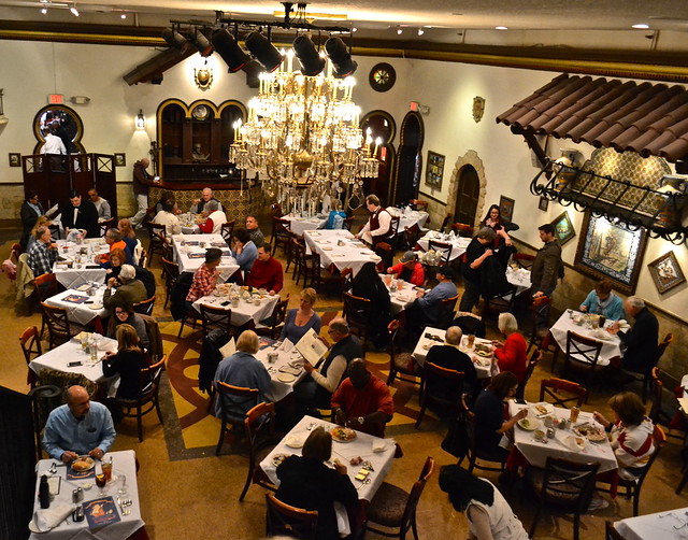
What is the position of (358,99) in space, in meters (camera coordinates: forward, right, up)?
(15.83, 0.36, 4.25)

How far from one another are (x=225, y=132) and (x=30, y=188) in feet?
15.3

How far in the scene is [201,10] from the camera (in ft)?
29.2

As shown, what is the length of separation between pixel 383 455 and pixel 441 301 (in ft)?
11.9

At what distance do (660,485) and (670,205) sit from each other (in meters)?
3.47

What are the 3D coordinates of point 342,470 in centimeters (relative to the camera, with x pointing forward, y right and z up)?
(487, -1, -154)

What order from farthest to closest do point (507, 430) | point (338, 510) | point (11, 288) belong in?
point (11, 288), point (507, 430), point (338, 510)

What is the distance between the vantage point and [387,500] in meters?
5.38

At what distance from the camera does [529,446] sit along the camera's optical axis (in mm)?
5887

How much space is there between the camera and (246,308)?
27.3ft

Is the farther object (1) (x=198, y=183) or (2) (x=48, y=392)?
(1) (x=198, y=183)

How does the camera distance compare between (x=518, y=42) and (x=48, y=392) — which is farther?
(x=518, y=42)

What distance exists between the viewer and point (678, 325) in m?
8.59

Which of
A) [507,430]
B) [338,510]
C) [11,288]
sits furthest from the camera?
[11,288]

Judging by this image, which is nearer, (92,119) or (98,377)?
(98,377)

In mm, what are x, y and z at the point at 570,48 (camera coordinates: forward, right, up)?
(10508, 3744, 3655)

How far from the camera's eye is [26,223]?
1105cm

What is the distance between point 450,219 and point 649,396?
6.71m

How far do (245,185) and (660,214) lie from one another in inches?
360

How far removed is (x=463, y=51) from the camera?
13.5m

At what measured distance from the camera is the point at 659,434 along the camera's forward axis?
5.90 m

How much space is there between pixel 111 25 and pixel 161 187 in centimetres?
357

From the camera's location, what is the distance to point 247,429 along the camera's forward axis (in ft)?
18.7
